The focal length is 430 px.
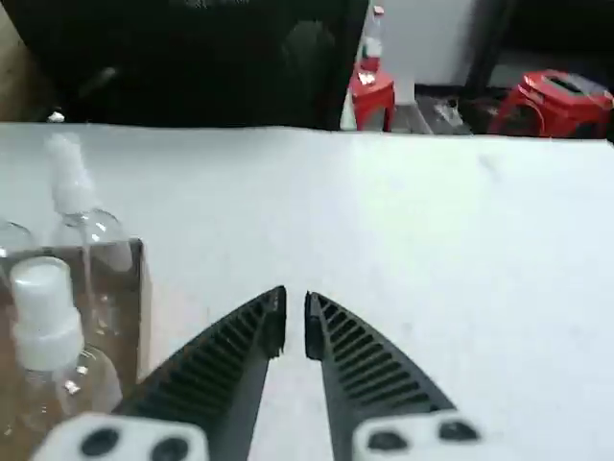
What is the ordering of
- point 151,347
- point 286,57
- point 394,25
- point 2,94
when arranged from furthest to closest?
1. point 394,25
2. point 2,94
3. point 286,57
4. point 151,347

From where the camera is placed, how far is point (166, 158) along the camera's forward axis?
0.47 m

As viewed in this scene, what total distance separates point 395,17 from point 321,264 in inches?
71.32

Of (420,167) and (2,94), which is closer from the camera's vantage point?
(420,167)

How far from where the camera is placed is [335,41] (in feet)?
1.81

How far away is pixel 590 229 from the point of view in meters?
0.44

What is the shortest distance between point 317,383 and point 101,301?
16.0cm

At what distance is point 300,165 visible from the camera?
18.95 inches

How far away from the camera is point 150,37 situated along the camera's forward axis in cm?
54.6

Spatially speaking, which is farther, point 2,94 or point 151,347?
point 2,94

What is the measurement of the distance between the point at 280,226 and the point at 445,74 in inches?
76.71

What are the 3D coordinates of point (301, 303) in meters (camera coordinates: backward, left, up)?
(-0.342, 0.012, -0.057)

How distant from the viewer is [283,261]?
0.37m

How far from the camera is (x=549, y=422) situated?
286 millimetres

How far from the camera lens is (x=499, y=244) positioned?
411 mm

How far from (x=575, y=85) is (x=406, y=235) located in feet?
4.80

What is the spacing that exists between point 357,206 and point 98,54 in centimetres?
41.1

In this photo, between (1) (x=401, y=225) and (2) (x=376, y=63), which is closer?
(1) (x=401, y=225)

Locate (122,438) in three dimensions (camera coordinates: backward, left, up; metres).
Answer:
(-0.071, 0.032, -0.034)

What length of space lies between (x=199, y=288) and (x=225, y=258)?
0.04 meters

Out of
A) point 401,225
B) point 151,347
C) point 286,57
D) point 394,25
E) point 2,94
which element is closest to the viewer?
point 151,347

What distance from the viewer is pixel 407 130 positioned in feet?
6.05

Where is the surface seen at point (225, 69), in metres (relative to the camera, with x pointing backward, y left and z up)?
(-0.584, 0.123, 0.217)
